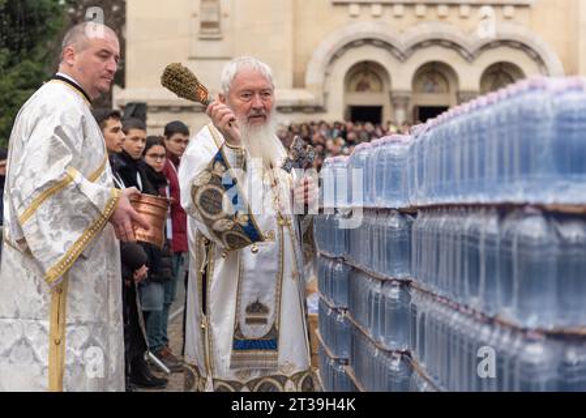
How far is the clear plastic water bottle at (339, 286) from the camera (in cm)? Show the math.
Opposite edges: (341, 261), (339, 306)
Physical size: about 25.6 cm
Apparent size = sqrt((341 - 339)^2 + (306 - 261)^2) = 45 px
Focal length: about 940 px
Depth = focal length * physical size / apparent size = 940 * 25.6 / 45 = 534.8 cm
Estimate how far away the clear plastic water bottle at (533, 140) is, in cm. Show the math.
Opposite edges: (531, 80), (535, 200)
Physical size: about 32.7 cm
Apparent size = sqrt((535 - 531)^2 + (200 - 80)^2) = 120 px
Depth = focal length * physical size / apparent size = 940 * 32.7 / 120 = 256.2 cm
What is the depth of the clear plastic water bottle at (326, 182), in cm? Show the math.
Opposite edges: (326, 158), (329, 213)
Physical size: about 31.7 cm
Apparent size = sqrt((329 - 326)^2 + (213 - 158)^2) = 55 px
Depth = focal length * physical size / apparent size = 940 * 31.7 / 55 = 541.8 cm
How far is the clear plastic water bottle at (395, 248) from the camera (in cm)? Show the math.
Opposite edges: (397, 210), (396, 277)
Physical size: about 28.8 cm
Apparent size = sqrt((397 - 396)^2 + (277 - 210)^2) = 67 px
Depth = focal length * physical size / apparent size = 940 * 28.8 / 67 = 404.1 cm
